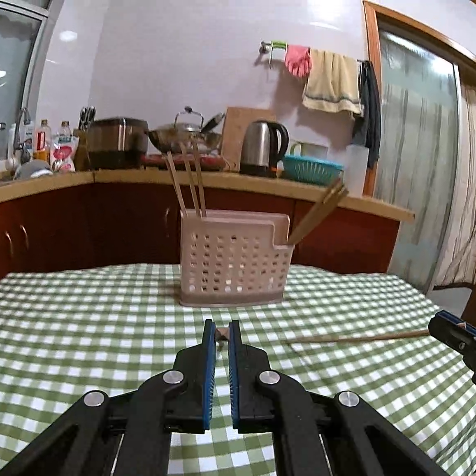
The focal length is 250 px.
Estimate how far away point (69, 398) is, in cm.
20.5
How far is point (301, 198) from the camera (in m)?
0.708
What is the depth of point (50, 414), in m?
0.178
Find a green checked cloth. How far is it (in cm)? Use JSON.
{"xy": [45, 338], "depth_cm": 28.1}
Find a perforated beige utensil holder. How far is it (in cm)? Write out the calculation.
Position in the image: (234, 255)
Edges: (180, 257), (291, 258)
Apparent size = √((291 − 180)² + (258 − 257)²) = 111 px
Actual size ≈ 18.1 cm
Depth = focal length × actual size / apparent size = 250 × 18.1 / 111 = 40.8 cm
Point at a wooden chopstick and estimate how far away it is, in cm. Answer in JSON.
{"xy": [170, 160], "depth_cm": 37.7}
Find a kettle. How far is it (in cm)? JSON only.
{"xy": [262, 151], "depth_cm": 88.0}
